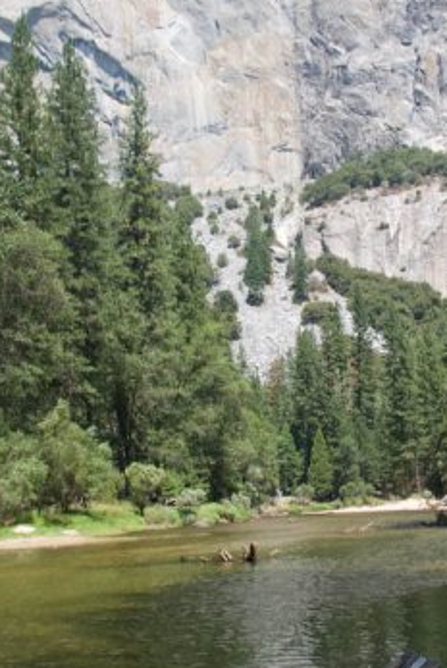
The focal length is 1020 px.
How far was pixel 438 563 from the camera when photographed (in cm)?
2354

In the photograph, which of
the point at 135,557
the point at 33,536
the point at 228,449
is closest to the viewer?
the point at 135,557

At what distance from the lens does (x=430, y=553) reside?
26817mm

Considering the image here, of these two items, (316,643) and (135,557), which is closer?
(316,643)

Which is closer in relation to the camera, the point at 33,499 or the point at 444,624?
the point at 444,624

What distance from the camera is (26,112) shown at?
5850 centimetres

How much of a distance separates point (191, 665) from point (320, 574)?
10701 mm

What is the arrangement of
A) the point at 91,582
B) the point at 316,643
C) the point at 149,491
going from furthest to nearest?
1. the point at 149,491
2. the point at 91,582
3. the point at 316,643

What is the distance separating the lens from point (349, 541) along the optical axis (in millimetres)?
35027

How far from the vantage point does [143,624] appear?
15.9 meters

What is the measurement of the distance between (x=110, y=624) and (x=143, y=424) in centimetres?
4335

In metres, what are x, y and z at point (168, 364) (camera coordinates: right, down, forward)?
(-3.18, 1.80, 59.20)

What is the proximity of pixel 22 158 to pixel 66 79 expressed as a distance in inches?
325

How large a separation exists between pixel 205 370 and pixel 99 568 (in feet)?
124

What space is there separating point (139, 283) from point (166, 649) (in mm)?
51113

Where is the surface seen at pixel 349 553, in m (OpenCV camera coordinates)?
(3.60, 6.26, 28.81)

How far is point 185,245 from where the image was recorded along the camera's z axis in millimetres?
74470

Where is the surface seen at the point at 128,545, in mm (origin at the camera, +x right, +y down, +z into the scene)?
(-3327, 7408, 35496)

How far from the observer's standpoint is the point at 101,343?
56653 millimetres

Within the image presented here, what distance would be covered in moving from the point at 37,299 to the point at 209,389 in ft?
64.5

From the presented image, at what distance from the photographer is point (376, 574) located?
21.7m

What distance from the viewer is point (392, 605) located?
53.3 feet
